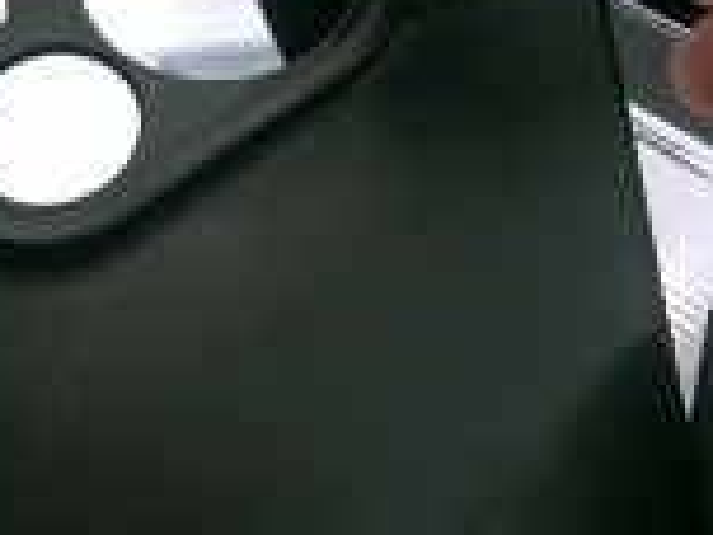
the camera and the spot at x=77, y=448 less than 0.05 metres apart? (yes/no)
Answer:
No.
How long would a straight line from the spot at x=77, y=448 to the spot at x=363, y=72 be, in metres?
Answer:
Roughly 0.044 metres in a straight line.
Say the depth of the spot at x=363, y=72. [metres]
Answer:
0.100 metres.
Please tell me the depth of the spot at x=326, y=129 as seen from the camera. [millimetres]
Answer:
Around 98 millimetres.
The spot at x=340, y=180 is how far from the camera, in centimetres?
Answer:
Approximately 9.6 centimetres.
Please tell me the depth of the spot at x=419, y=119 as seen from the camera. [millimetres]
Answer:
Looks like 100 millimetres.
